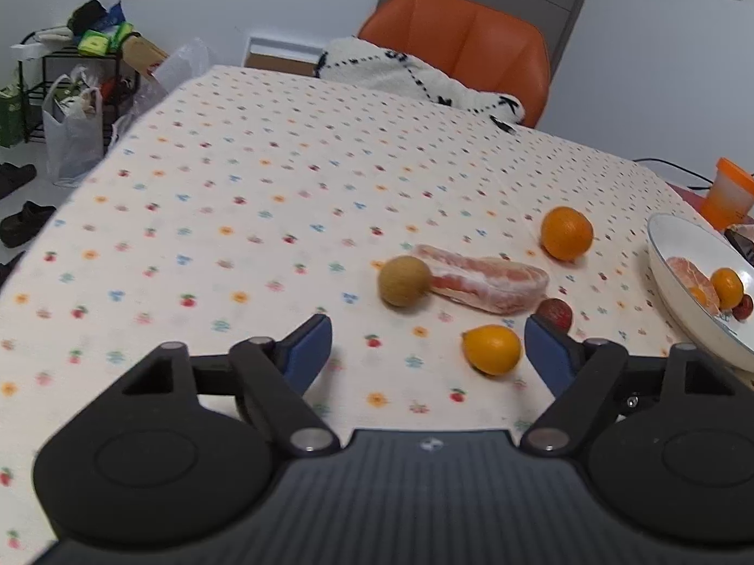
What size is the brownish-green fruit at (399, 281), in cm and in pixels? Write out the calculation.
Actual span ≈ 2.6 cm
Edge pixels: (378, 281), (431, 281)
Apparent span = 431 − 378 = 53 px
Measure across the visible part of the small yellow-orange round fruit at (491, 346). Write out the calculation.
Actual span ≈ 2.4 cm
Edge pixels: (491, 324), (491, 375)
Apparent span = 375 − 324 = 51 px
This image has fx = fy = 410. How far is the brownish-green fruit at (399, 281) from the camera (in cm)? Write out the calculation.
Depth = focal length × actual span / apparent span = 410 × 2.6 / 53 = 20.1 cm
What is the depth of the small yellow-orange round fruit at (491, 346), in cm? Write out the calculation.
Depth = focal length × actual span / apparent span = 410 × 2.4 / 51 = 19.3 cm
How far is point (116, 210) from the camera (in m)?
0.182
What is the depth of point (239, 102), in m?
0.349
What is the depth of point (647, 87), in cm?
122.7
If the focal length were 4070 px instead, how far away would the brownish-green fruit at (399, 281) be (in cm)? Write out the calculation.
Depth = focal length × actual span / apparent span = 4070 × 2.6 / 53 = 199.7 cm
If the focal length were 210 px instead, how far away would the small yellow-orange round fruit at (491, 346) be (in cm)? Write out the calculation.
Depth = focal length × actual span / apparent span = 210 × 2.4 / 51 = 9.9 cm
